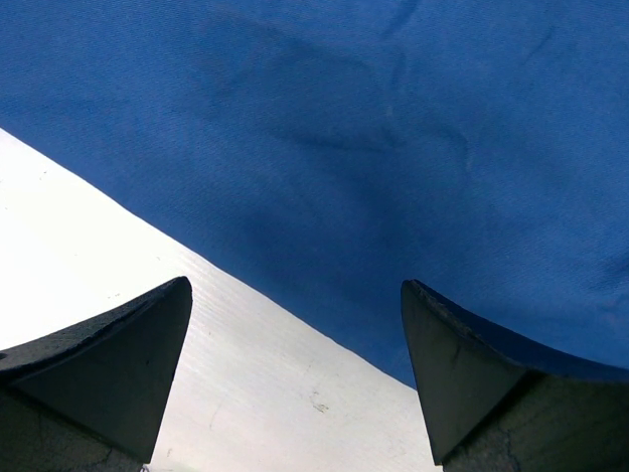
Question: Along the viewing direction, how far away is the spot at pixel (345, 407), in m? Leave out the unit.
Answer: 0.245

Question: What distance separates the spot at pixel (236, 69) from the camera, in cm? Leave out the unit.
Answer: 18.0

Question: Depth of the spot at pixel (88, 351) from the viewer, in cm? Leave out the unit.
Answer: 8.0

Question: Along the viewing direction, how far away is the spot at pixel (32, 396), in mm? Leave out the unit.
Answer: 64

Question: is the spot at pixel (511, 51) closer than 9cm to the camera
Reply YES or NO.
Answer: NO.

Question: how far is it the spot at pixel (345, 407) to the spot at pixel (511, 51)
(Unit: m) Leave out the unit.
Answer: 0.210

